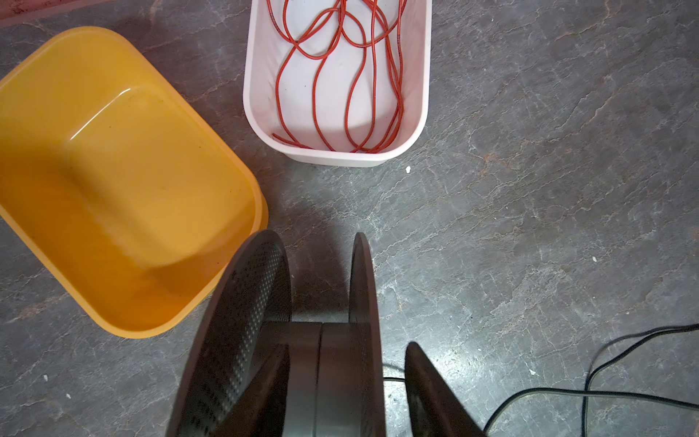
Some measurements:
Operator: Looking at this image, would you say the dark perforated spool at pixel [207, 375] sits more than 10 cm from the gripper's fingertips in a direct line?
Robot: No
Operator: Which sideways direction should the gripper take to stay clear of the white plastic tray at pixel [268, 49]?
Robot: right
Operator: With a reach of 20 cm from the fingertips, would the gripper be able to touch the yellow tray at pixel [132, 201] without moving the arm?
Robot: No
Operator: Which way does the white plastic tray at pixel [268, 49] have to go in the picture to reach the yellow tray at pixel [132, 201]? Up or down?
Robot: down
